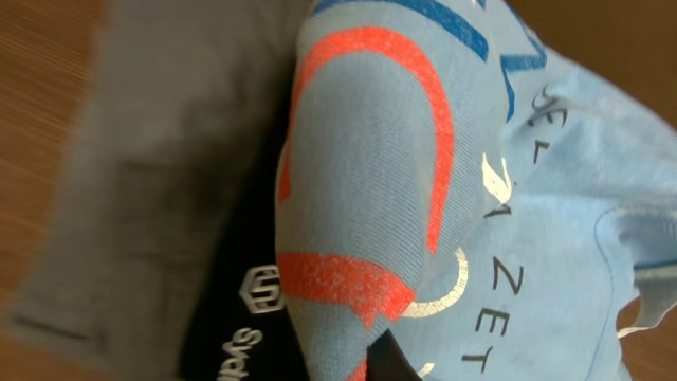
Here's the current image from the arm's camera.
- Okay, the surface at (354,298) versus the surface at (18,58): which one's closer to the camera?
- the surface at (354,298)
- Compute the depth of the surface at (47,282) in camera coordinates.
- The camera is 0.224 m from the surface at (47,282).
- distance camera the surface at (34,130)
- Around 0.243 m.
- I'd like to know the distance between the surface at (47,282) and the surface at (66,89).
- It comes to 0.139 m.
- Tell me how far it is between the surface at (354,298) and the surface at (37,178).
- Estimated: 0.269 m.
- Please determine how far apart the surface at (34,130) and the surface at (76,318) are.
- The distance is about 0.136 m.
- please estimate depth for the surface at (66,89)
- Estimated at 0.252 m.
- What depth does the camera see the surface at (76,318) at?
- It's about 0.224 m away.
